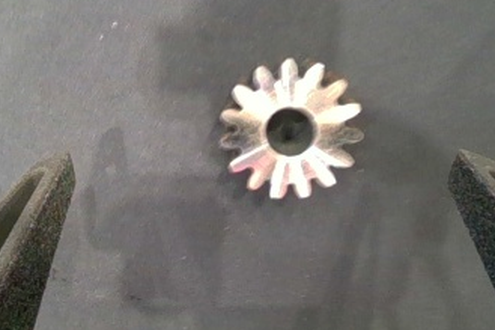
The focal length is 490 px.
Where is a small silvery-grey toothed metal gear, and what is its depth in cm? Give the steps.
Location: (289, 133)
Edge pixels: (287, 59), (295, 191)
Size in the image = sqrt((295 - 287)^2 + (191 - 59)^2) = 132 px
True size ≈ 4.1 cm
Distance = focal length * true size / size in the image = 490 * 4.1 / 132 = 15.2 cm
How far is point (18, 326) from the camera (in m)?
0.090
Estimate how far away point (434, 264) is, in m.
0.186
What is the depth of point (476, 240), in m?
0.113
